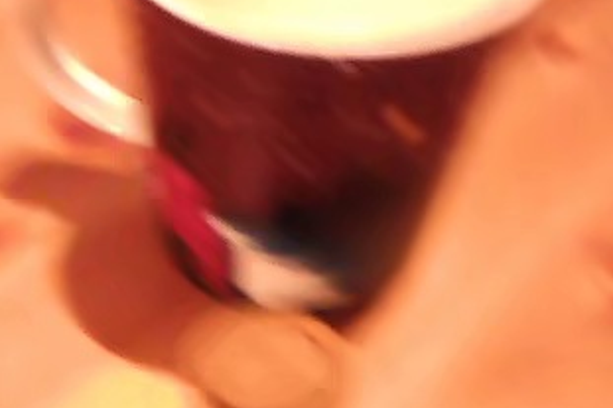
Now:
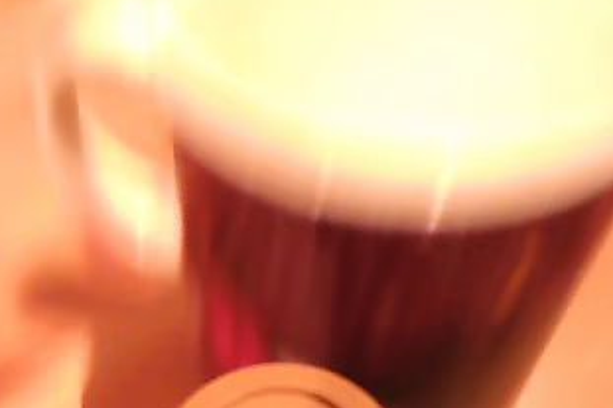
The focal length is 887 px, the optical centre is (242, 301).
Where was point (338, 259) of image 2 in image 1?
[262, 108]
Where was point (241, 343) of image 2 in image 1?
[191, 196]
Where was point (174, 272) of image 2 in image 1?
[130, 166]
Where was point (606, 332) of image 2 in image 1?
[491, 214]
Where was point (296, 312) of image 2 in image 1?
[231, 160]
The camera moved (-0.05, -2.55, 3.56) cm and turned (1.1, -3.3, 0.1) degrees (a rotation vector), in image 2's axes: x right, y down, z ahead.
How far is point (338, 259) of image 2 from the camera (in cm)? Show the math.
Same point in image 1: (262, 108)
Lens distortion: small
Corrected for the turn = (262, 108) rotated by (-1.1, 3.3, -0.1) degrees = (313, 125)
Shift in y = 125 − 259 = -134 px
Pixels from centre = 125 − 301 = -176 px
Depth = (focal length × move down − pixels from centre × move ahead) / shift = (887 × (-2.55) − (-176) × 3.56) / (-134) = (-2261.85 − (-626.56)) / (-134) = -1635.29 / (-134) = 12.2 cm
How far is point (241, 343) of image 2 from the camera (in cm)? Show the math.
Same point in image 1: (191, 196)
Lens distortion: small
Corrected for the turn = (191, 196) rotated by (-1.1, 3.3, -0.1) degrees = (242, 213)
Shift in y = 213 − 343 = -130 px
Pixels from centre = 213 − 301 = -88 px
Depth = (focal length × move down − pixels from centre × move ahead) / shift = (887 × (-2.55) − (-88) × 3.56) / (-130) = (-2261.85 − (-313.28)) / (-130) = -1948.57 / (-130) = 15.0 cm
